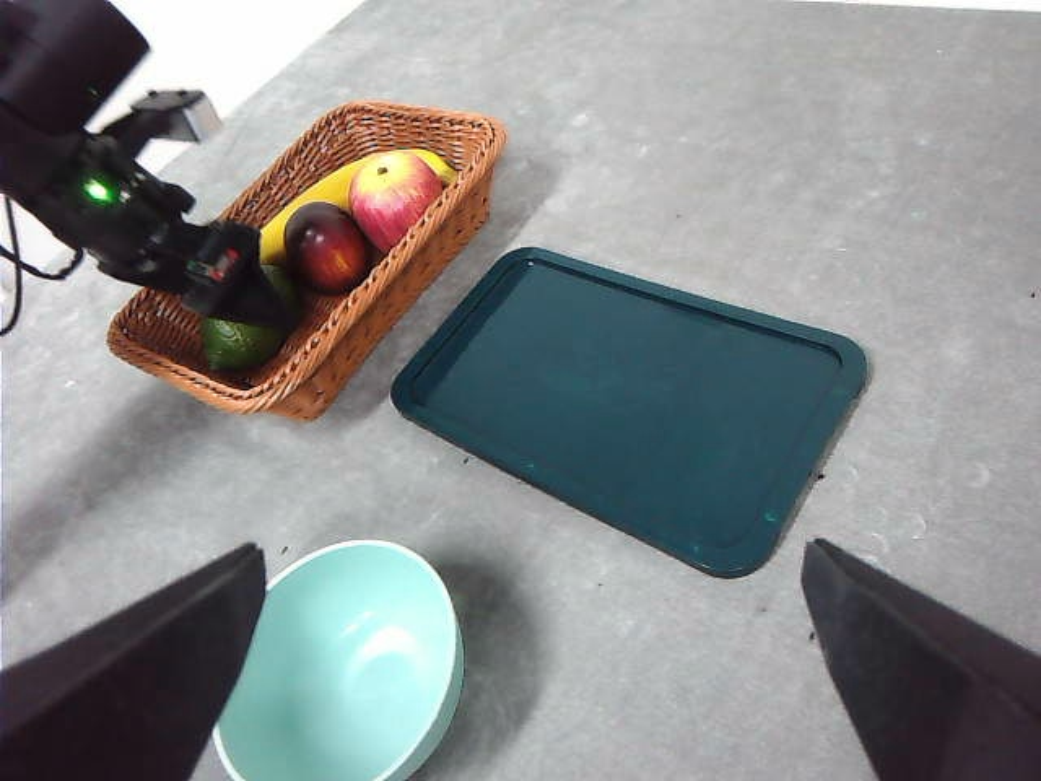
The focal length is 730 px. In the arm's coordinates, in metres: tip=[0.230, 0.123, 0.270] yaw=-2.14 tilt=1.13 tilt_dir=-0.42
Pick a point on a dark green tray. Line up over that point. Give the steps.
Dark green tray: pixel (633, 401)
Where the gripper would land: below the picture
Offset right in the picture ≈ -0.008 m
Offset up in the picture ≈ 0.230 m
Picture right, in the arm's axes = (cos(yaw), sin(yaw)) = (cos(-2.14), sin(-2.14)) = (-0.539, -0.842)
Picture up, in the arm's axes = (-sin(yaw), cos(yaw)) = (0.842, -0.539)
Move = offset right * picture right + offset up * picture up = -0.008 * (-0.539, -0.842) + 0.230 * (0.842, -0.539) = (0.198, -0.117) m
Target = tip + move = (0.230, 0.123) + (0.198, -0.117) = (0.428, 0.006) m
Distance to move = sqrt(0.198^2 + (-0.117)^2) = 0.230 m
Lined up before the move (within 0.02 m)? 0.230 >= 0.02, so no
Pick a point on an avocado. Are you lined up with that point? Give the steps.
Avocado: pixel (241, 340)
Where the gripper would land: below the picture
Offset right in the picture ≈ -0.264 m
Offset up in the picture ≈ 0.301 m
Picture right, in the arm's axes = (cos(yaw), sin(yaw)) = (cos(-2.14), sin(-2.14)) = (-0.539, -0.842)
Picture up, in the arm's axes = (-sin(yaw), cos(yaw)) = (0.842, -0.539)
Move = offset right * picture right + offset up * picture up = -0.264 * (-0.539, -0.842) + 0.301 * (0.842, -0.539) = (0.396, 0.060) m
Target = tip + move = (0.230, 0.123) + (0.396, 0.060) = (0.626, 0.183) m
Distance to move = sqrt(0.396^2 + 0.060^2) = 0.401 m
Lined up (within 0.02 m)? 0.401 >= 0.02, so no
